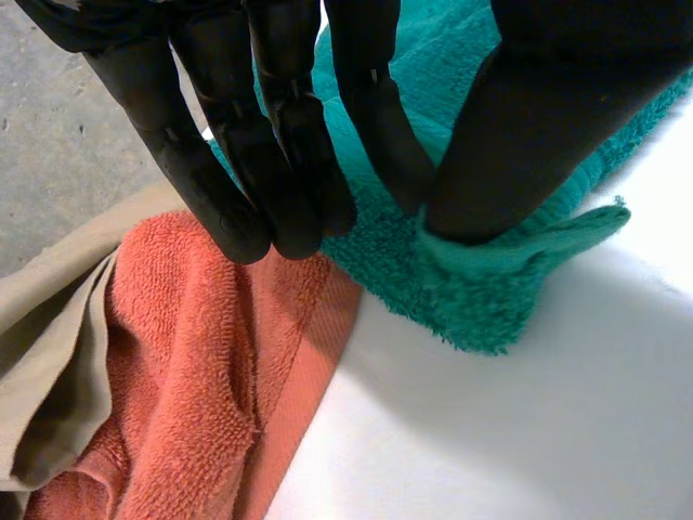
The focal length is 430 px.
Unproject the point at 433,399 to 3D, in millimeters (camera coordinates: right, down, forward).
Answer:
(27, 43, 136)

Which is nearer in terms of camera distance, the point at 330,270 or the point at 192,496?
the point at 192,496

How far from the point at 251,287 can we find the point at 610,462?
148 millimetres

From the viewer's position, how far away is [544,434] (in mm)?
115

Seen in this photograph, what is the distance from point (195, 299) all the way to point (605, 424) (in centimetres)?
14.8

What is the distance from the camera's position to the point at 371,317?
0.164m

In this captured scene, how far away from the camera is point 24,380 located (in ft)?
0.559

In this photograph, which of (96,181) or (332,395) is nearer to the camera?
(332,395)

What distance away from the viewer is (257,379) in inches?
6.95

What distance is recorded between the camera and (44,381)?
0.164 m

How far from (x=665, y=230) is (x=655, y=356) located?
0.130ft

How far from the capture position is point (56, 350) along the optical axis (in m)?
0.177

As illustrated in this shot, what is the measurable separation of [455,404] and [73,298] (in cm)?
17.9

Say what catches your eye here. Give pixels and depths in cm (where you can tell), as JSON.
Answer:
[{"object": "beige garment", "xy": [54, 326], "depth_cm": 19.1}, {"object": "green towel", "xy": [476, 294]}, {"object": "orange towel", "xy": [207, 359], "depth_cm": 15.6}]

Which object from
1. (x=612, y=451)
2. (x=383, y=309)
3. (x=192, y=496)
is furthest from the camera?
(x=383, y=309)

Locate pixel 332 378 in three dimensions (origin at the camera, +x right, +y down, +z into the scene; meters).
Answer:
(-0.005, 0.043, 0.158)

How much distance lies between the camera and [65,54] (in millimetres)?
432

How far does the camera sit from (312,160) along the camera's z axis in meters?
0.127
